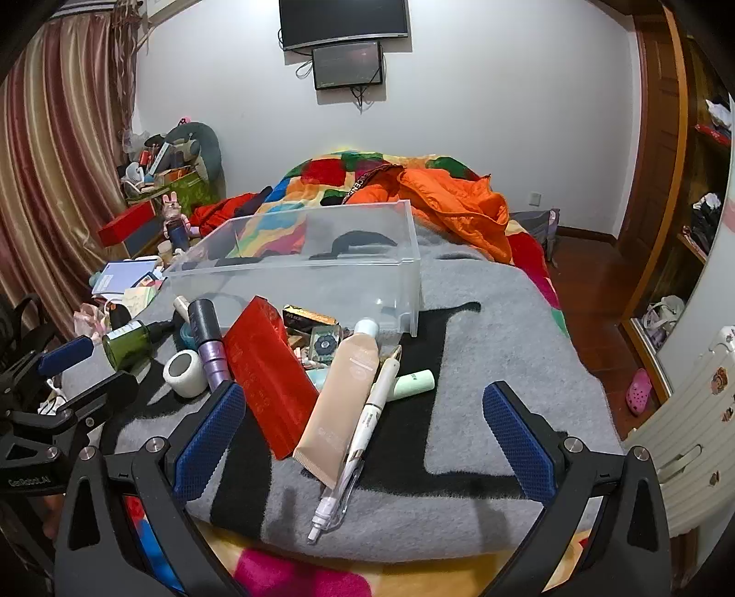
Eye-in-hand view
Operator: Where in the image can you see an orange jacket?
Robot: (455, 207)
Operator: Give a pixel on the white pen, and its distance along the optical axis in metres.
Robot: (363, 427), 0.161 m
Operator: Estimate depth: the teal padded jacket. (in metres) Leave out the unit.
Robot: Not found
